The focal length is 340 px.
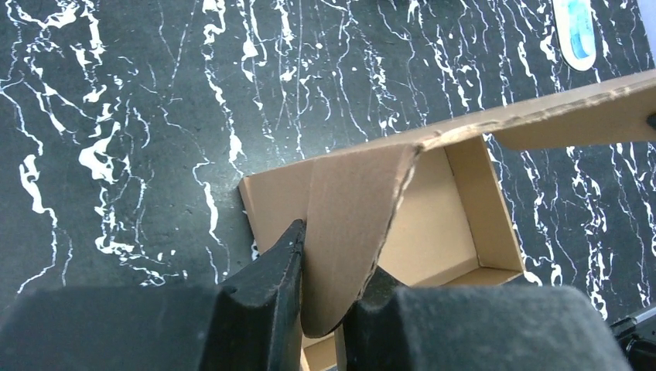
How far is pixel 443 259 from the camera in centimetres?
39.0

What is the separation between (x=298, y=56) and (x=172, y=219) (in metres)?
0.221

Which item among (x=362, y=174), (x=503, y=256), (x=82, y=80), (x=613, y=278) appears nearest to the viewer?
(x=362, y=174)

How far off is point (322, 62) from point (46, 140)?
28.2 cm

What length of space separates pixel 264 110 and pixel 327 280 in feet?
0.947

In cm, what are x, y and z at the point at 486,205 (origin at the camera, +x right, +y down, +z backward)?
(18.7, 1.9, -37.7)

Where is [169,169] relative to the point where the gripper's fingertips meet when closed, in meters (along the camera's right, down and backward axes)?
(-0.146, -0.036, -0.175)

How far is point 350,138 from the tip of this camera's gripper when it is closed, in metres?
0.248

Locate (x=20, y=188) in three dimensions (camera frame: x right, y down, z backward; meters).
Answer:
(-0.262, 0.000, -0.286)

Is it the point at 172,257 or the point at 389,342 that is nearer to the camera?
the point at 389,342

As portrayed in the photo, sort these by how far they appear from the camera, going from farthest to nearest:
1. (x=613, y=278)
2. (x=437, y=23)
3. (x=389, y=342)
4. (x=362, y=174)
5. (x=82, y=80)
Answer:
(x=613, y=278) → (x=437, y=23) → (x=82, y=80) → (x=362, y=174) → (x=389, y=342)

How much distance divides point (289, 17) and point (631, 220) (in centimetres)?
58.3

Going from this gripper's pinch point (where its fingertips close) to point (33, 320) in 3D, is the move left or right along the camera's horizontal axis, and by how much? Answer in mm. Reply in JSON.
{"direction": "left", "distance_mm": 25}

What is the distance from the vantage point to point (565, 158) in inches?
18.96

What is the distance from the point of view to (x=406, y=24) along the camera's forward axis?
42.4 centimetres

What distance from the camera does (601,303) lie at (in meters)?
0.473

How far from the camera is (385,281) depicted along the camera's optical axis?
0.277 ft

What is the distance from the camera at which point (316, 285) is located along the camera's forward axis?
4.16 inches

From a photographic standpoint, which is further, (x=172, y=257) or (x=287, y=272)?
(x=172, y=257)

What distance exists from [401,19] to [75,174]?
1.317 ft

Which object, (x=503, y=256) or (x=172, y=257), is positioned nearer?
(x=172, y=257)

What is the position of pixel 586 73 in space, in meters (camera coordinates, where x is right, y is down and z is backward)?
(0.412, -0.179, -0.514)

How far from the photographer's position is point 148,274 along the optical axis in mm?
309

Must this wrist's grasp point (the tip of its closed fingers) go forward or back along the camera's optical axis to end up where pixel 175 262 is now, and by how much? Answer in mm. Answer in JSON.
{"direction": "forward", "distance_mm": 168}

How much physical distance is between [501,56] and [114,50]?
1.571 feet

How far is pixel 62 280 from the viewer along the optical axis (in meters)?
0.289

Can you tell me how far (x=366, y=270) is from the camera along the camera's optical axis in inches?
3.12
